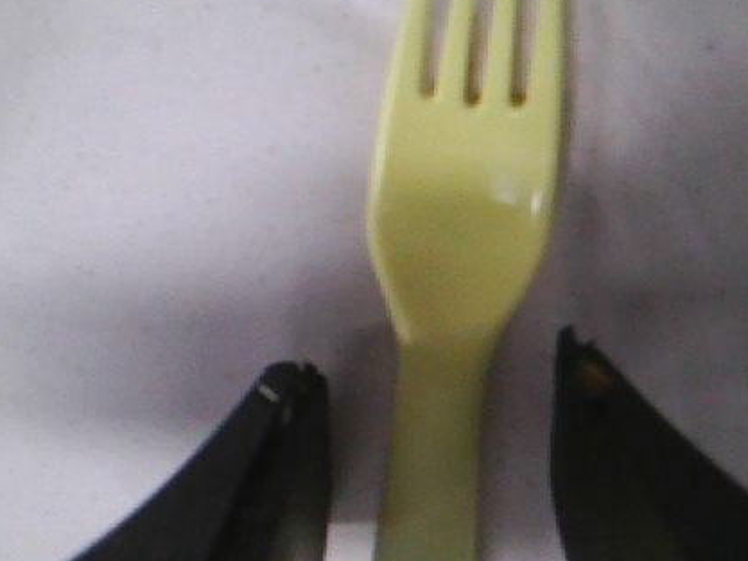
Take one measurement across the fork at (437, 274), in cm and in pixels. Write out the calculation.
Real size ≈ 2.1 cm
Edge pixels: (376, 267), (527, 285)
Apparent size = √((527 − 376)² + (285 − 267)²) = 152 px
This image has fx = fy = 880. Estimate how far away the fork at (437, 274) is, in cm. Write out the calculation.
Depth = focal length × real size / apparent size = 880 × 2.1 / 152 = 12.2 cm
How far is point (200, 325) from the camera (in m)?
0.130
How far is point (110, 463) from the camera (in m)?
0.133
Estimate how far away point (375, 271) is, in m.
0.127
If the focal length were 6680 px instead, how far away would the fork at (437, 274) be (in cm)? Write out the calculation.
Depth = focal length × real size / apparent size = 6680 × 2.1 / 152 = 92.3 cm
